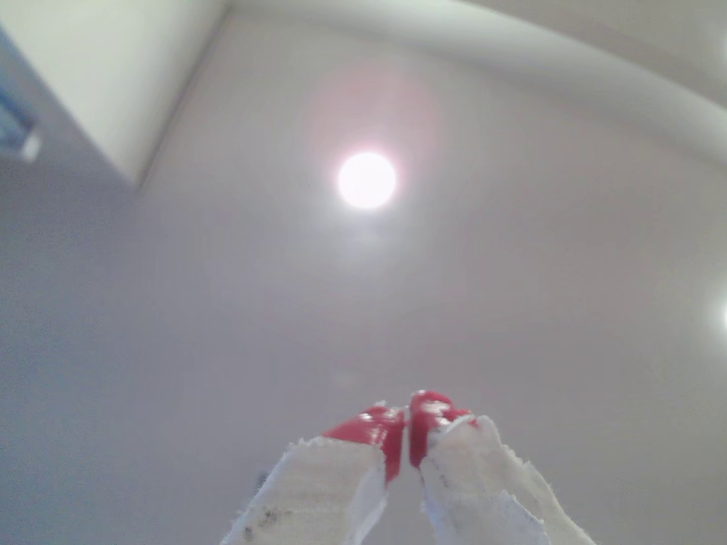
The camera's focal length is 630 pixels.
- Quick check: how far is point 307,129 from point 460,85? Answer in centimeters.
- around 11.3 cm
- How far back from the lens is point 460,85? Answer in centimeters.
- around 41.8 cm
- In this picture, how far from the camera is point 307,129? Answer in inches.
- around 16.1 in
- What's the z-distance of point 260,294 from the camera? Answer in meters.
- around 0.388 m
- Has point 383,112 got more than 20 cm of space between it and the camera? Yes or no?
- yes
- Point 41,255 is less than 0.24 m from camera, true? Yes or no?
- no
